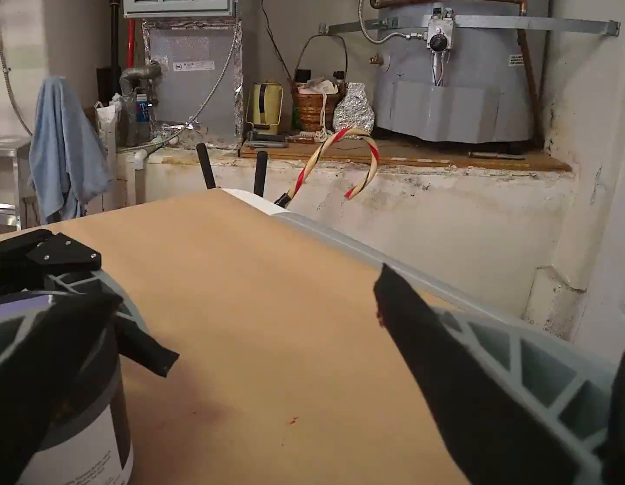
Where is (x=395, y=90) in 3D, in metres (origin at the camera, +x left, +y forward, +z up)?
(-0.314, 1.506, 0.545)

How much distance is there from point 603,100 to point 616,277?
1.769 ft

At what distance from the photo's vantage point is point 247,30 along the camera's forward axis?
1437 mm

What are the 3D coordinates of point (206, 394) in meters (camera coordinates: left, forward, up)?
(0.057, 0.235, -0.086)

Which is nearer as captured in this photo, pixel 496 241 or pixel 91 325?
pixel 91 325

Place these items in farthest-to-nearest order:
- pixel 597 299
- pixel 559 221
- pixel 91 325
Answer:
1. pixel 559 221
2. pixel 597 299
3. pixel 91 325

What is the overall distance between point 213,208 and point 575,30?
52.59 inches

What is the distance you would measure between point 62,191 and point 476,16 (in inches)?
54.01

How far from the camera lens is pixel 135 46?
152.3cm

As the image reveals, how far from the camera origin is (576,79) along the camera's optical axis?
1.382m

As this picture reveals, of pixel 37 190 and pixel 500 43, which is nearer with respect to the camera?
pixel 37 190

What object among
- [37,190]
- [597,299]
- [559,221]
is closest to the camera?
[37,190]

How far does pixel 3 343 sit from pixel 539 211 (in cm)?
162.4

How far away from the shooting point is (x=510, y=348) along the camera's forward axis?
0.266 feet

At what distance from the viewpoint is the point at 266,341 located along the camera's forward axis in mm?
281

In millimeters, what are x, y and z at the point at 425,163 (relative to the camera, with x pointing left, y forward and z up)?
(-374, 1391, 251)

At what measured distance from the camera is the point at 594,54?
1267 millimetres

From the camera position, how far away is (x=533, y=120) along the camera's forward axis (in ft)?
5.062

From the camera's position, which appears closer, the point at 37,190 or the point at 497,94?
the point at 37,190

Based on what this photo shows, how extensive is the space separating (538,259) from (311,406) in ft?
5.077

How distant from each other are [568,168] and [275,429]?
1.550m

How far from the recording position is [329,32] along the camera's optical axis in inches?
68.87

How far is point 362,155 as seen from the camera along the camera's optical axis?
4.583ft
